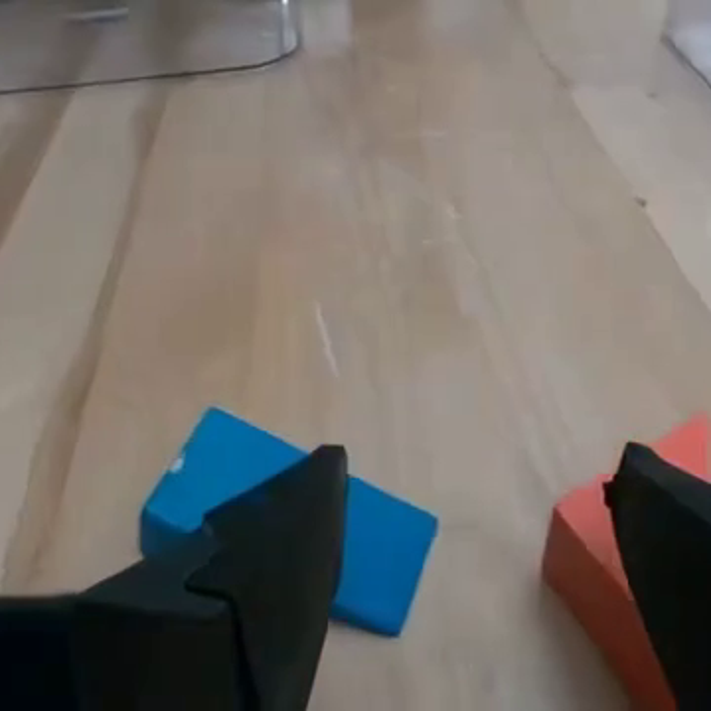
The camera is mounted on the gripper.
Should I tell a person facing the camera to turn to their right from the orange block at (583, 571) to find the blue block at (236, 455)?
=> Yes
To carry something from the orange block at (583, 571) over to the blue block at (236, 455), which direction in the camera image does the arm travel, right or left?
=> Left
